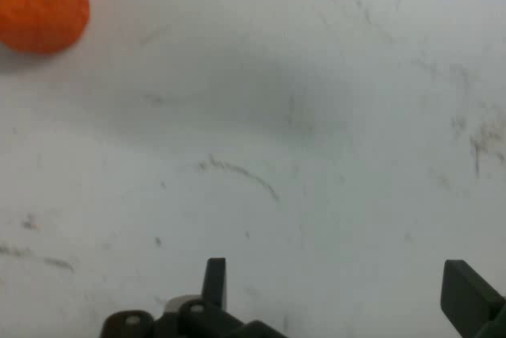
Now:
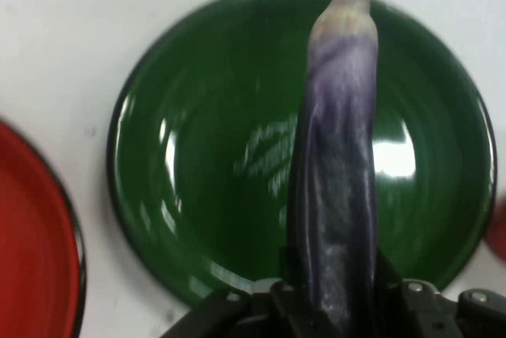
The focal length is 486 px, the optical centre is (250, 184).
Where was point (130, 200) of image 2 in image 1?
out of view
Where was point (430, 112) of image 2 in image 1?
out of view
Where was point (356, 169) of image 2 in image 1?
out of view
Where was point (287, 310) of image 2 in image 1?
on the gripper
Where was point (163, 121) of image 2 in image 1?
out of view
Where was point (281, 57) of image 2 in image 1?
out of view
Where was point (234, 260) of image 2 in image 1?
out of view
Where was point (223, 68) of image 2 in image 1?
out of view
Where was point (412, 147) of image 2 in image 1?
out of view
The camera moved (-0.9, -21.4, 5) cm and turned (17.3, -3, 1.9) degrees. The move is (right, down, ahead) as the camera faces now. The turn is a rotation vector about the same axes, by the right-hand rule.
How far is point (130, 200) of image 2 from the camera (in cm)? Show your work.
Same point in image 1: out of view, so can't triangulate
Depth ≈ 26.9 cm
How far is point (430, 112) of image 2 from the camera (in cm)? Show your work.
Same point in image 1: out of view, so can't triangulate
Depth ≈ 31.0 cm
